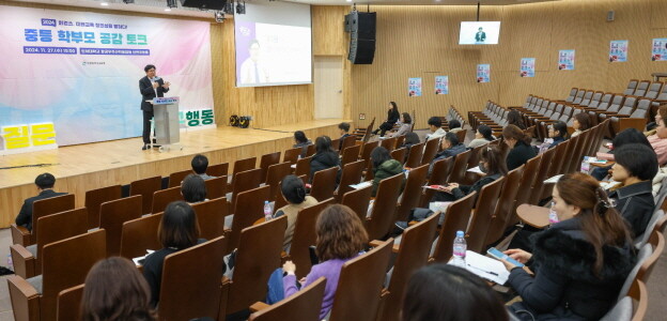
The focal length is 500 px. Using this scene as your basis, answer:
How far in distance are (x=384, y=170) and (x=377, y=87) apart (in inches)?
395

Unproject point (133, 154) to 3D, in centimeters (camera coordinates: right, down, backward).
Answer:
(-336, -10, -839)

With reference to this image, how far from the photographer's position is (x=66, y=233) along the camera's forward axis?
12.7 feet

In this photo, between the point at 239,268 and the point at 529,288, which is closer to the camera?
the point at 529,288

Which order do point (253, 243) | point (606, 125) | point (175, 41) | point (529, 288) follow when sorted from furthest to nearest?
point (175, 41)
point (606, 125)
point (253, 243)
point (529, 288)

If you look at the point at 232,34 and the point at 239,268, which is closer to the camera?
the point at 239,268

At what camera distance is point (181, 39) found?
10.9 meters

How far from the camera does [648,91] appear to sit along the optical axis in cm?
1148

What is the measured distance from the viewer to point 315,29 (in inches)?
507

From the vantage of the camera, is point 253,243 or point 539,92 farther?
point 539,92

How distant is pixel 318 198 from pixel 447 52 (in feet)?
36.4

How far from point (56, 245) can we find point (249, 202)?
5.08ft

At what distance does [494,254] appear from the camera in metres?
2.71

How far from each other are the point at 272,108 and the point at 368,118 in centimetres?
341

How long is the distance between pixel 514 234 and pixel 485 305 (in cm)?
346

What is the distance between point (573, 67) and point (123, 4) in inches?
455

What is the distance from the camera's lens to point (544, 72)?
1445 centimetres

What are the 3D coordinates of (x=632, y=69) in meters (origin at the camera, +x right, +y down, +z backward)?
(7.75, -2.37, -12.98)

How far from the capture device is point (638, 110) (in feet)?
31.8

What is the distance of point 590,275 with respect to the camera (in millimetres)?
2088

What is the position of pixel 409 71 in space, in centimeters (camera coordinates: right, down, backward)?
(225, -262, -1471)

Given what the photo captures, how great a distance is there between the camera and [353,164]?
5215mm

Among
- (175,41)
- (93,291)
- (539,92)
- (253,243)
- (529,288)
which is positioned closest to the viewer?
(93,291)
